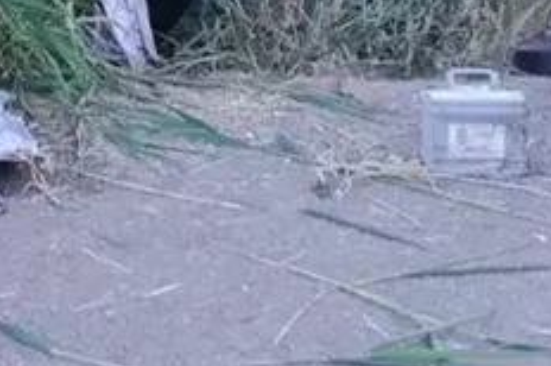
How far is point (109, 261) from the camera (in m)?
3.99
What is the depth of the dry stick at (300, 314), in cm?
373.0
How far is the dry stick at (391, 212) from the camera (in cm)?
432.2
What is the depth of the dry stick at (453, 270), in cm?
394.9
